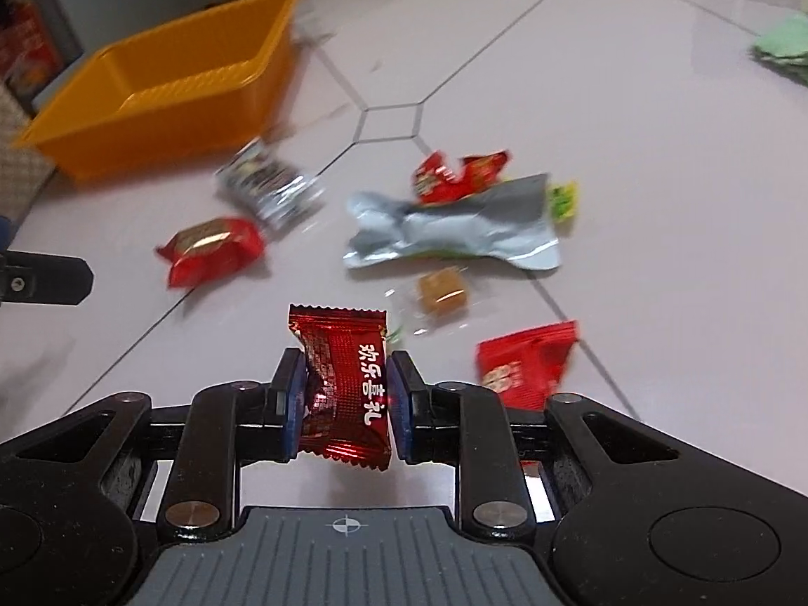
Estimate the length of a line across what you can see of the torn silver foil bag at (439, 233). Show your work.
Actual size ≈ 11.5 cm
Edges: (348, 242), (552, 222)
Apparent size = √((552 - 348)² + (242 - 222)²) = 205 px
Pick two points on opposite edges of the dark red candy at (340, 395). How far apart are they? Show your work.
Actual size ≈ 4.3 cm
Edges: (337, 308), (343, 463)
Apparent size = √((343 - 337)² + (463 - 308)²) = 155 px
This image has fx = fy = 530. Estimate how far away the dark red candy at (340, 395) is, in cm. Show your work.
Depth = focal length × actual size / apparent size = 530 × 4.3 / 155 = 14.7 cm
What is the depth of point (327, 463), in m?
0.220
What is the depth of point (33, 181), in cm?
95.0
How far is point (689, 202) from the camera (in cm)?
26.4
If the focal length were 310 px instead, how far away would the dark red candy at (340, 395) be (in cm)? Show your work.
Depth = focal length × actual size / apparent size = 310 × 4.3 / 155 = 8.6 cm
